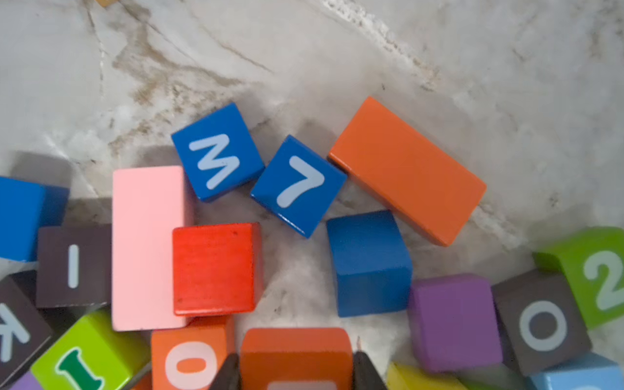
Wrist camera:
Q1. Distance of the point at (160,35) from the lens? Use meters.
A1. Roughly 0.149 m.

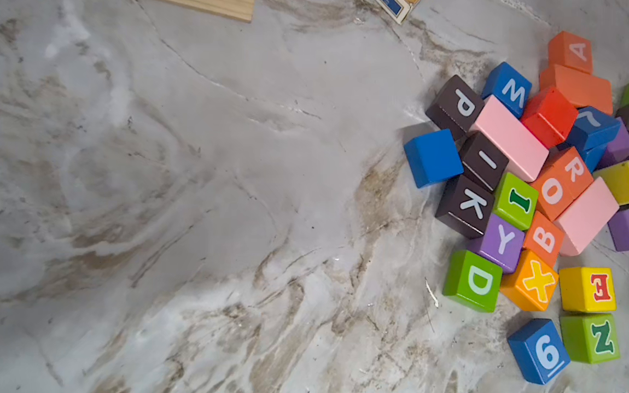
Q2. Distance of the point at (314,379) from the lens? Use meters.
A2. Roughly 0.200 m.

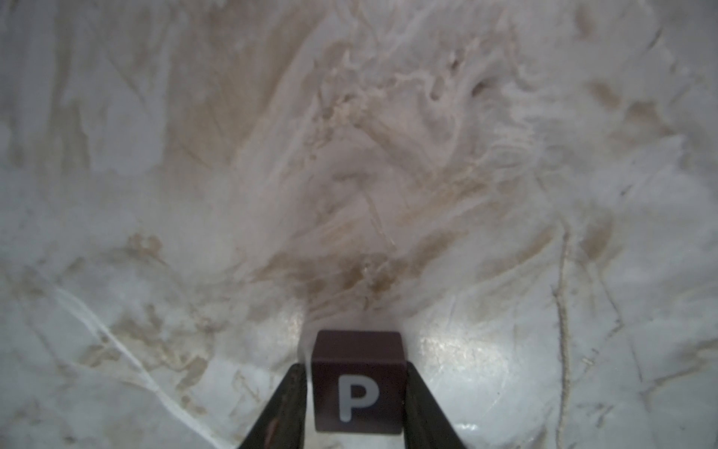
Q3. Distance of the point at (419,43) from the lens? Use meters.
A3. Roughly 0.068 m.

